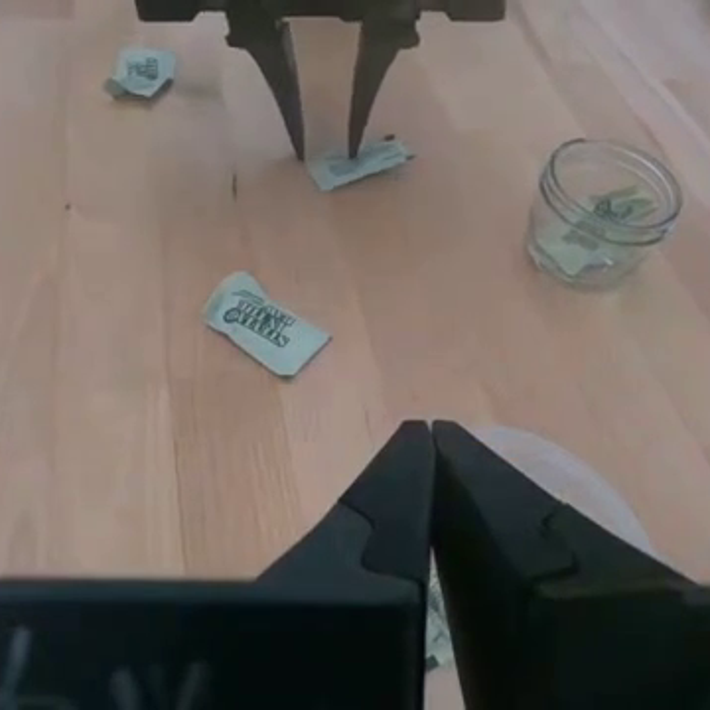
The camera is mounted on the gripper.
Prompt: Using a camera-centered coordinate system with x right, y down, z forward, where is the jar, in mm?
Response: 131, -82, 339

